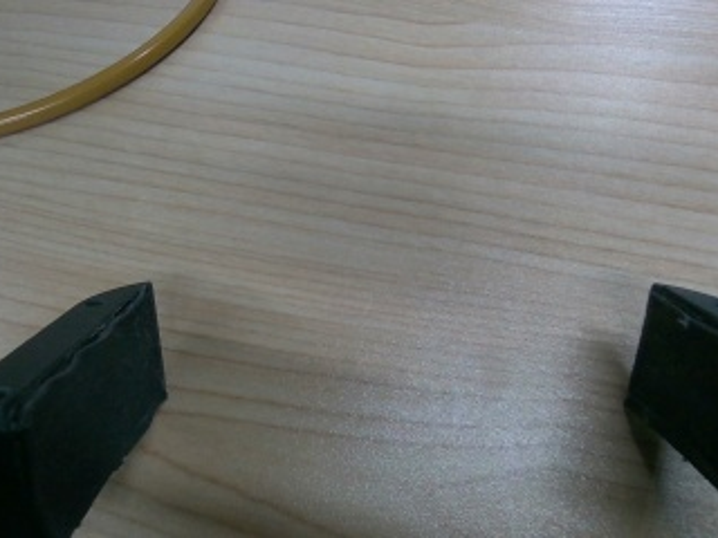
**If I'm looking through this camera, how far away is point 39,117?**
The distance between the lens and point 39,117 is 0.145m.

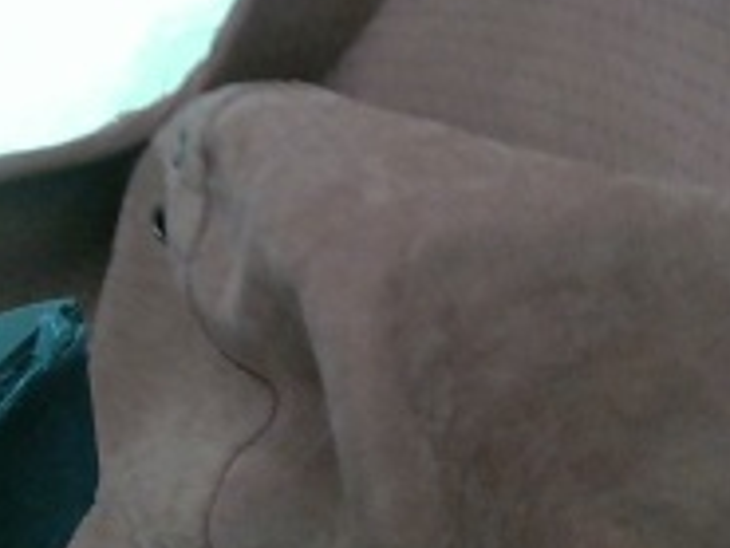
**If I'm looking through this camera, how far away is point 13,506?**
The distance between the lens and point 13,506 is 0.078m.

